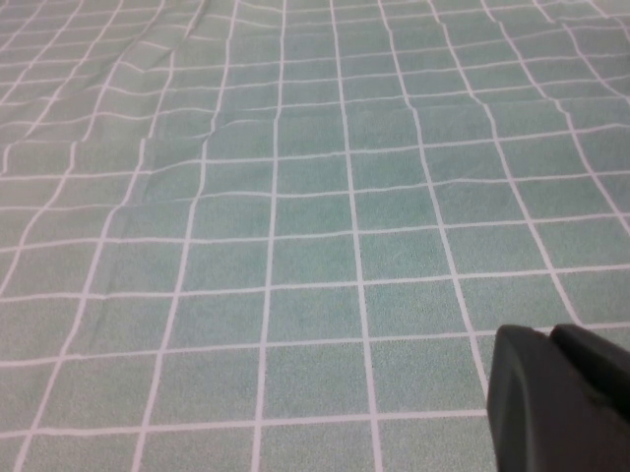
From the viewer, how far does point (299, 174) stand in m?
0.385

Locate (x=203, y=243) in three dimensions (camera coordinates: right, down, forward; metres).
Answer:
(-0.062, -0.001, 0.342)

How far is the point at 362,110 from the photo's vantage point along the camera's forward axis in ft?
1.445

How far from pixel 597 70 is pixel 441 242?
23.5 centimetres

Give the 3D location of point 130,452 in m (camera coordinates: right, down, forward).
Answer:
(-0.075, 0.087, 0.248)

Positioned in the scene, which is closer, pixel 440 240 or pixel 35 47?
pixel 440 240

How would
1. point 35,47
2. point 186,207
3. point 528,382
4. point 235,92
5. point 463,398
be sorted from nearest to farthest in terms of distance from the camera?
point 528,382 → point 463,398 → point 186,207 → point 235,92 → point 35,47

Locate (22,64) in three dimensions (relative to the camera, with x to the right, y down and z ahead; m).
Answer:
(-0.273, -0.170, 0.565)

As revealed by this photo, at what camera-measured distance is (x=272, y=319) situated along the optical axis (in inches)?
11.64

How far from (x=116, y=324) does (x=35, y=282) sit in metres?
0.063

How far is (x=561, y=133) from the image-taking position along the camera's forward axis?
1.276 feet

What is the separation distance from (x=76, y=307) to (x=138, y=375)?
63 millimetres

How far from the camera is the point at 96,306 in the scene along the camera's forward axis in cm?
31.4

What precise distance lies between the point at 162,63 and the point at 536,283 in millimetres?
382

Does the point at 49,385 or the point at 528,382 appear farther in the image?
the point at 49,385

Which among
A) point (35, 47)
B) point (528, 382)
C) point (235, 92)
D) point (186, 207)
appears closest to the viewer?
point (528, 382)

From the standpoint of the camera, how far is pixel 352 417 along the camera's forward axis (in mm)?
251

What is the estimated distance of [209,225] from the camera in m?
0.354

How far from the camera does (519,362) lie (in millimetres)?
86

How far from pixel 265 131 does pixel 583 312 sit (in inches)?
9.69

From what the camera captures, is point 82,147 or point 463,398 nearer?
point 463,398

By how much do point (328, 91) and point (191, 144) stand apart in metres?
0.119

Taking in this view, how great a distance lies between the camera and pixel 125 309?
1.017 feet
